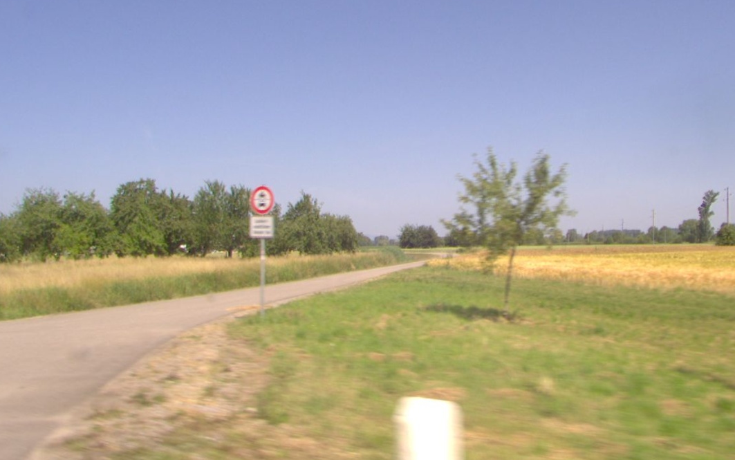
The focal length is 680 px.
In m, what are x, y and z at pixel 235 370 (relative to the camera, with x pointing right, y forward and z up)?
(-1.81, 9.50, -1.87)

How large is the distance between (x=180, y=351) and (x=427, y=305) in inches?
448

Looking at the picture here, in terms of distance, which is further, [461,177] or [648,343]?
[461,177]

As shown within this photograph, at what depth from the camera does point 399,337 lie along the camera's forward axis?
44.6 ft

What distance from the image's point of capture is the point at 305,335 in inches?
486

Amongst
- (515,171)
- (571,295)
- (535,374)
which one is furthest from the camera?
(571,295)

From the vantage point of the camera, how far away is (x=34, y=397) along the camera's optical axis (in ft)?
25.3

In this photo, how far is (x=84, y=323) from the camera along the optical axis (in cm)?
1672

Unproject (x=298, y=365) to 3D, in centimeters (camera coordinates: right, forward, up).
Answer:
(-96, 962, -184)

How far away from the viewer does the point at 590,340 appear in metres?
15.3

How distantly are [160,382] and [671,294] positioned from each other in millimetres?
21148

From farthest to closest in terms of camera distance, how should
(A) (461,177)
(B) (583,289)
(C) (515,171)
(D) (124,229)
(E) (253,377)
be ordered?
(D) (124,229) → (B) (583,289) → (C) (515,171) → (A) (461,177) → (E) (253,377)

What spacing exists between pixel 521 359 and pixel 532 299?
15327mm

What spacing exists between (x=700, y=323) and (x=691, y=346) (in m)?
3.42

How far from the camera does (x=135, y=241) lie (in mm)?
70029

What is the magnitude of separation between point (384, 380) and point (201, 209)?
67.1 metres

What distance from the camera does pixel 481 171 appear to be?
60.4 ft

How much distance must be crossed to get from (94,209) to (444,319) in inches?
2550

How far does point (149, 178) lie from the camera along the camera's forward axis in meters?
77.8

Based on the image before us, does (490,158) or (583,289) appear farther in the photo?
(583,289)

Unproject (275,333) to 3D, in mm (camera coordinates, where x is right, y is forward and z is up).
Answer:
(-1674, 12645, -1849)

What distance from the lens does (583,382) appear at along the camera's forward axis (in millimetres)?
9567

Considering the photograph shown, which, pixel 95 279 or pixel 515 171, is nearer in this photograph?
pixel 515 171
